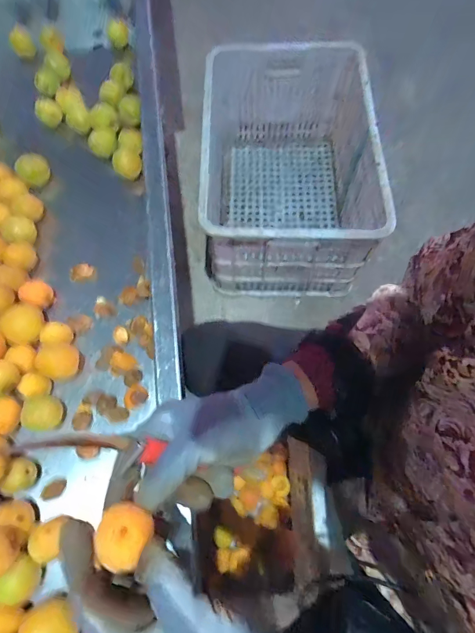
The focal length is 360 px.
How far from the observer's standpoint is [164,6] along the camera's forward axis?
3.134ft

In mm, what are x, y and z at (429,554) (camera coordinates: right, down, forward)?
(131, 162, 243)

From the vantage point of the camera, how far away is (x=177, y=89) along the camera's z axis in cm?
118.6

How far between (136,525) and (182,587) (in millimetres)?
45

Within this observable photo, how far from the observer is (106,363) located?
42.4 cm

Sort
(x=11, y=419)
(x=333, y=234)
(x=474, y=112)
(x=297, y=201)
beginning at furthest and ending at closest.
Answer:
(x=474, y=112)
(x=297, y=201)
(x=333, y=234)
(x=11, y=419)

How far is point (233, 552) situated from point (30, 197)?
2.216ft

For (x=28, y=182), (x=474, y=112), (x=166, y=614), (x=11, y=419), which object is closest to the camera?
(x=166, y=614)

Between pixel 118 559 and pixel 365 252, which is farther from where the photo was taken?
pixel 365 252

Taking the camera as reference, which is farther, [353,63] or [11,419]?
[353,63]

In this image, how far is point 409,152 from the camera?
113.3 cm

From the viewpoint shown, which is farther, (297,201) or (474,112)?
(474,112)

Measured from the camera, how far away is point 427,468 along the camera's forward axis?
246 millimetres

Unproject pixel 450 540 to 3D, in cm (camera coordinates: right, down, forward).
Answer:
(13.7, 14.4, 23.0)

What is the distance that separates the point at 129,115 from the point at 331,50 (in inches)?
18.27

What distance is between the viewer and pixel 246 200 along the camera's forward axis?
974 mm

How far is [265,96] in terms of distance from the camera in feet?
2.82

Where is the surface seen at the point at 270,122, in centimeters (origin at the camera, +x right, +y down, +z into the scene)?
(8.7, -50.3, 93.0)

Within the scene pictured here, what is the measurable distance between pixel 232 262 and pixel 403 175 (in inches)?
33.34

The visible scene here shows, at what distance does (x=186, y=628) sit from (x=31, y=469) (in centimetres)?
25.3

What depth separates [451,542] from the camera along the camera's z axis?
230 millimetres

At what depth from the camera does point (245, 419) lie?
25.6cm

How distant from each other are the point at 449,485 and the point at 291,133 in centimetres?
92.5
